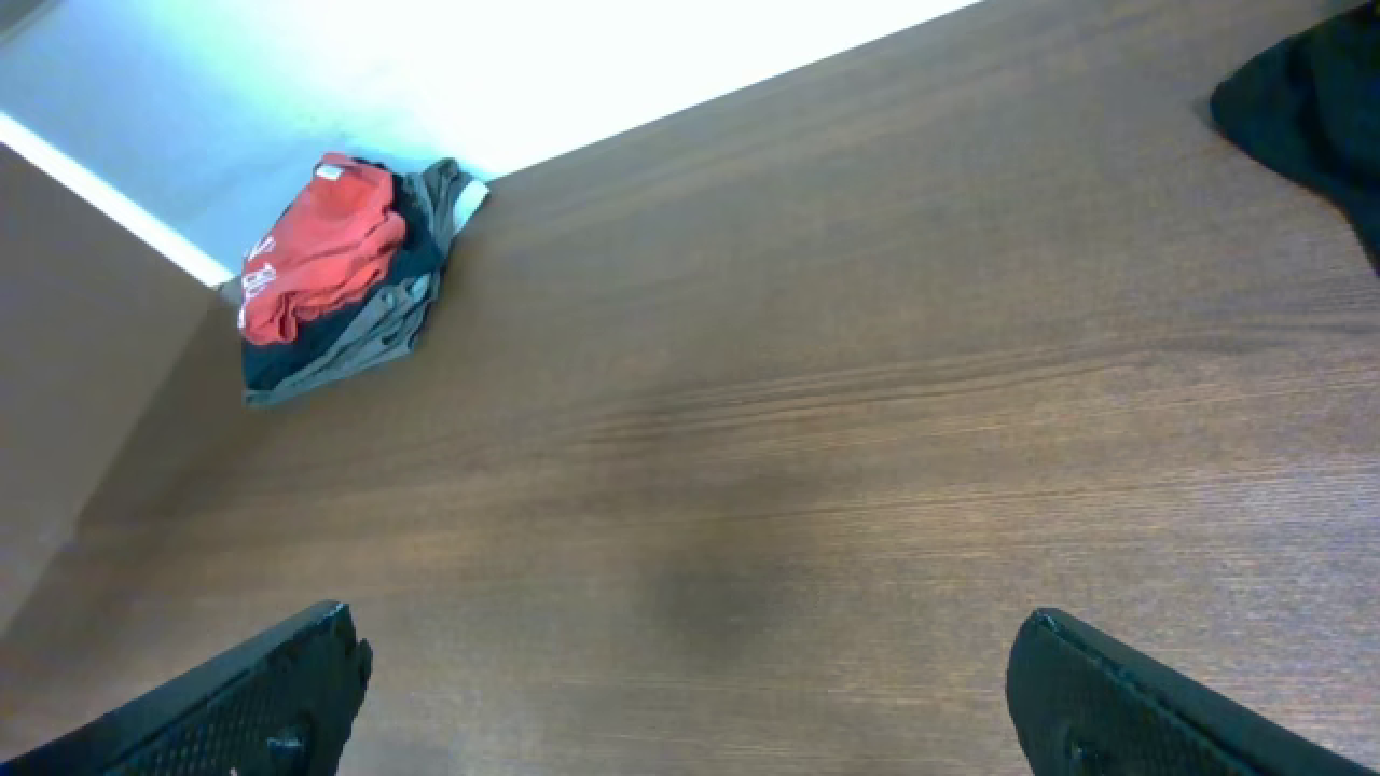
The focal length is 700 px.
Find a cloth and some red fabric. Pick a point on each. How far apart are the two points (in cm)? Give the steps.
Cloth: pixel (1296, 106), depth ≈ 41.3 cm
Red fabric: pixel (318, 259), depth ≈ 73.8 cm
Offset in the image plane ≈ 75.3 cm
Depth offset = 73.8 - 41.3 = 32.5 cm
Total distance = √(offset in the image plane² + depth offset²) = √(75.3² + 32.5²) = 82.0 cm
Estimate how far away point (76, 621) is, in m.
0.733
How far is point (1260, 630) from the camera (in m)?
0.302
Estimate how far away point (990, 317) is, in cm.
44.8
